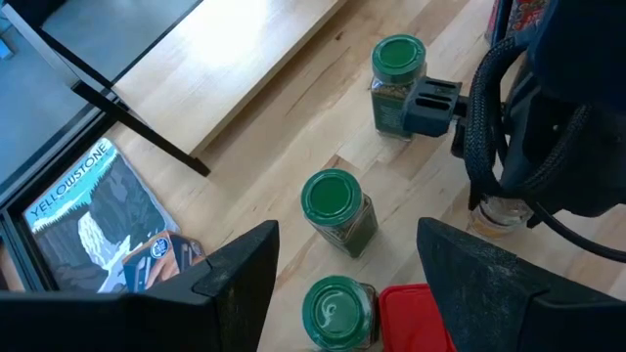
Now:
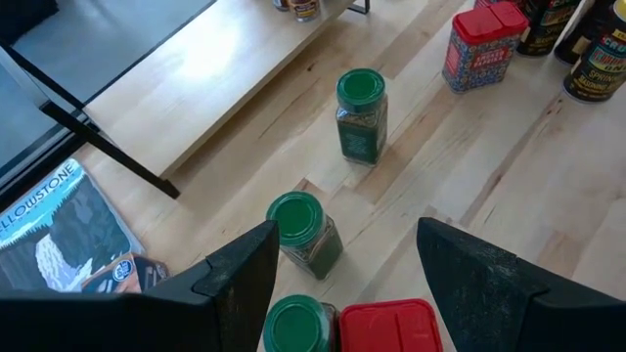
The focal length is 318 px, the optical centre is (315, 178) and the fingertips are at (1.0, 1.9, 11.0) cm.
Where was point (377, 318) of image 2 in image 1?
[418, 300]
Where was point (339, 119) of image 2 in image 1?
[374, 91]
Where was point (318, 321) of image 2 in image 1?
[358, 302]
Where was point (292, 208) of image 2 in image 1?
[329, 187]
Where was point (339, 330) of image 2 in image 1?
[379, 312]
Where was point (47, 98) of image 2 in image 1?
[78, 77]
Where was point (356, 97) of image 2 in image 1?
[393, 66]
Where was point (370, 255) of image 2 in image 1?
[406, 232]
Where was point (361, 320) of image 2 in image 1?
[402, 301]
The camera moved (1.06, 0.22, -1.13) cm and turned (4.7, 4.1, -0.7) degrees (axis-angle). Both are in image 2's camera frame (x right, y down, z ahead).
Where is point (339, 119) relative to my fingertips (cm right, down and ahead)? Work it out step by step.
In image 1: (374, 91)
Lens distortion: small
With the camera's turn undone = (374, 91) rotated by (-4.7, -4.1, 0.7) degrees = (351, 120)
Parallax in x = 351 - 339 = 12 px
Pixels from centre = 351 - 315 = 36 px
Depth = (focal length * move right - pixels from centre * move ahead) / parallax = (318 * 1.06 - 36 * (-1.13)) / 12 = (337.08 - (-40.68)) / 12 = 377.76 / 12 = 31.5 cm
Right of the camera = (x - centre x) * depth / focal length = (339 - 315) * 31.5 / 318 = 2.4 cm
Down from the camera = (y - centre y) * depth / focal length = (119 - 178) * 31.5 / 318 = -5.8 cm
Offset = (right, down, depth) - fingertips = (2.4, -5.8, 31.5) - (1.0, 1.9, 11.0) = (1.4, -7.7, 20.5) cm
If I closed now, would that point be between the fingertips? no
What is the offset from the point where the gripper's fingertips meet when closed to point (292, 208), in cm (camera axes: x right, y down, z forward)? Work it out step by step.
In image 1: (329, 187)
Lens distortion: small
With the camera's turn undone = (329, 187) rotated by (-4.7, -4.1, 0.7) degrees = (306, 213)
Parallax in x = 306 - 292 = 14 px
Pixels from centre = 306 - 315 = -9 px
Depth = (focal length * move right - pixels from centre * move ahead) / parallax = (318 * 1.06 - (-9) * (-1.13)) / 14 = (337.08 - 10.17) / 14 = 326.91 / 14 = 23.4 cm
Right of the camera = (x - centre x) * depth / focal length = (292 - 315) * 23.4 / 318 = -1.7 cm
Down from the camera = (y - centre y) * depth / focal length = (208 - 178) * 23.4 / 318 = 2.2 cm
Offset = (right, down, depth) - fingertips = (-1.7, 2.2, 23.4) - (1.0, 1.9, 11.0) = (-2.7, 0.3, 12.4) cm
If I closed now, would that point be between the fingertips? no
